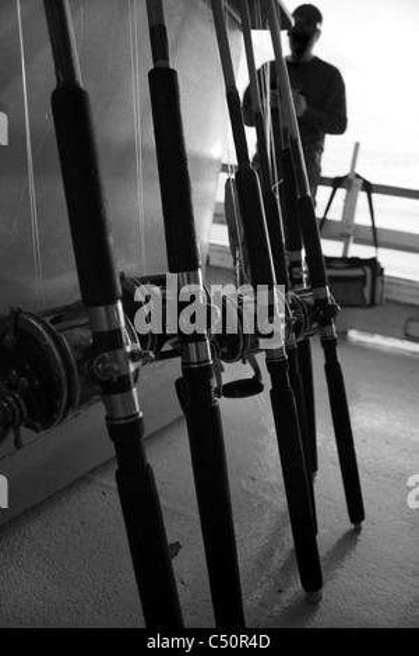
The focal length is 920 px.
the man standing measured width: 1.6ft.
